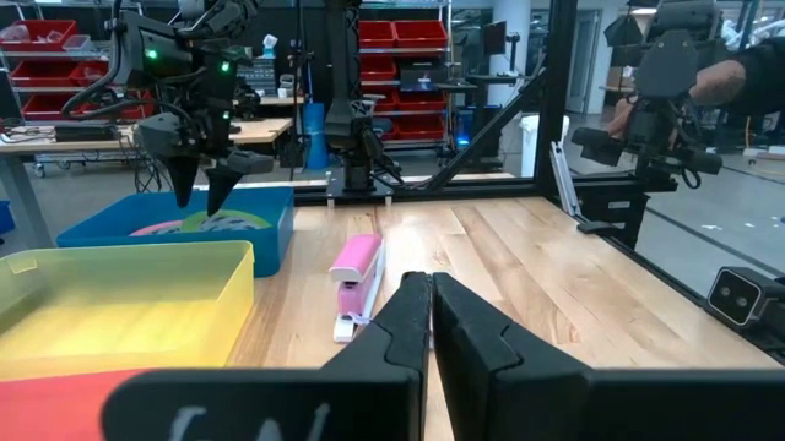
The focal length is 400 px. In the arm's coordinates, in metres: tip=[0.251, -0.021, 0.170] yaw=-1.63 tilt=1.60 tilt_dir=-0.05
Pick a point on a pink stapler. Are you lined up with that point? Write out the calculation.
Pink stapler: at (358, 267)
Spot straight below the gripper: below the picture
Gap right in the picture: about -0.045 m
Gap up in the picture: about 0.215 m
Picture right, in the arm's axes = (cos(yaw), sin(yaw)) = (cos(-1.63), sin(-1.63)) = (-0.059, -0.998)
Picture up, in the arm's axes = (-sin(yaw), cos(yaw)) = (0.998, -0.059)
Move = gap right * picture right + gap up * picture up = -0.045 * (-0.059, -0.998) + 0.215 * (0.998, -0.059) = (0.217, 0.032) m
Goal = tip + move = (0.251, -0.021) + (0.217, 0.032) = (0.468, 0.011) m
Length of the move = sqrt(0.217^2 + 0.032^2) = 0.219 m
Lined up (within 0.02 m)? 0.219 >= 0.02, so no
